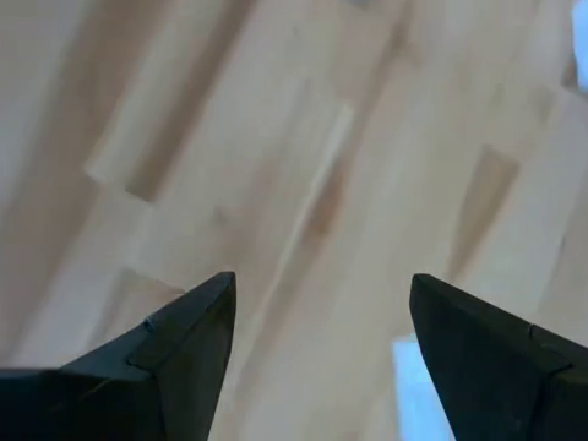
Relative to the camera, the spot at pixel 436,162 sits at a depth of 10.5 in.
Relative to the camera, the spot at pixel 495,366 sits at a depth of 2.7 in.
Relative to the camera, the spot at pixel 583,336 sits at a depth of 10.9 in.
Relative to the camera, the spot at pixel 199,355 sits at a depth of 2.9 in.
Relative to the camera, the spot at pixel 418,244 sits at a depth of 10.3 in.
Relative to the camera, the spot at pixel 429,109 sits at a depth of 10.6 in.
